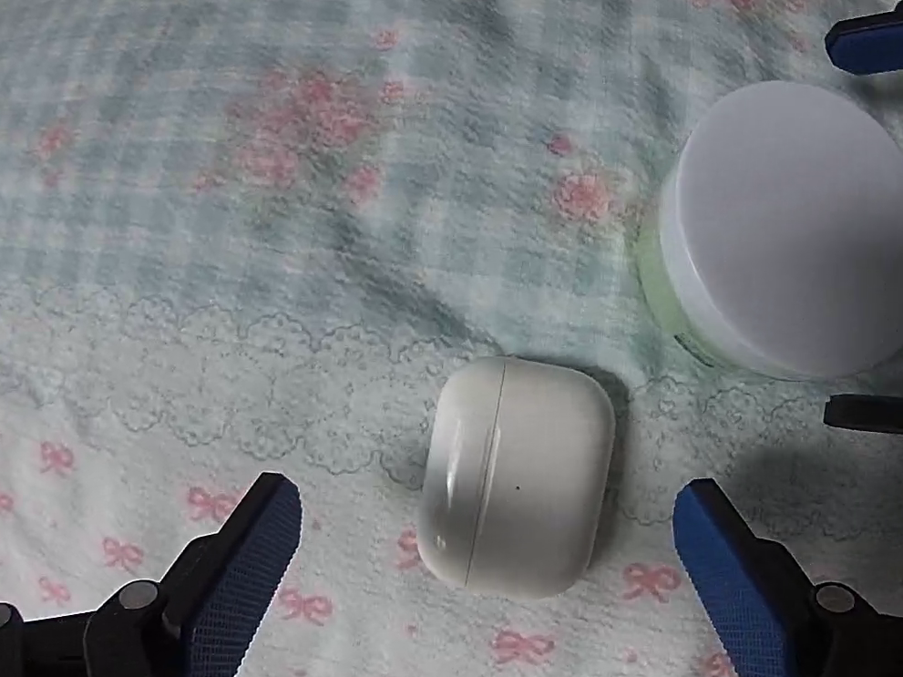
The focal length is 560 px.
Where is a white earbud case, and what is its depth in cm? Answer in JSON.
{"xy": [516, 475], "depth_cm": 12.6}
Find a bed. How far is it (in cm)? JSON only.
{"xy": [326, 79], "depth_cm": 14.7}
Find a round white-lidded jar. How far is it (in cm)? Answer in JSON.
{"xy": [800, 228], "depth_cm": 10.3}
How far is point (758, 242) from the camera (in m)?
0.103
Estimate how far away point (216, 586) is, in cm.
7.5
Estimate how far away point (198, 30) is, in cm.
14.7
